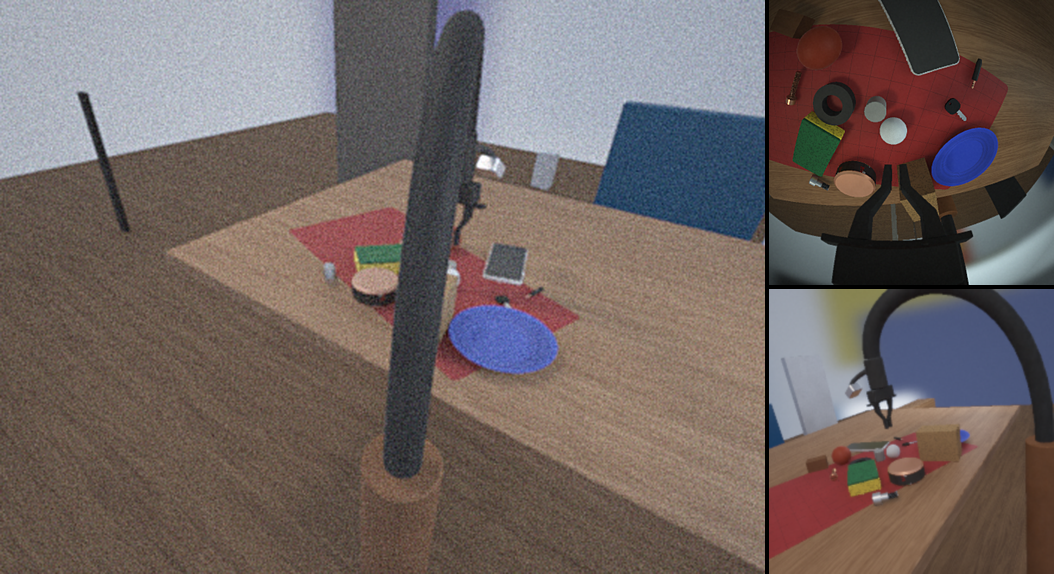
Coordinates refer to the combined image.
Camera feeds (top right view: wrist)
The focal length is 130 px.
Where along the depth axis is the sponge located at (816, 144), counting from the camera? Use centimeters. 17.1 cm
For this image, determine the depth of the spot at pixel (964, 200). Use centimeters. 235.4 cm
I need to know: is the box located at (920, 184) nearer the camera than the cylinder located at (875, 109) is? no
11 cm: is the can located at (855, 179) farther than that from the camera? yes
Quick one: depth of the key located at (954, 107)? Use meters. 0.207 m
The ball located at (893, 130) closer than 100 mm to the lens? no
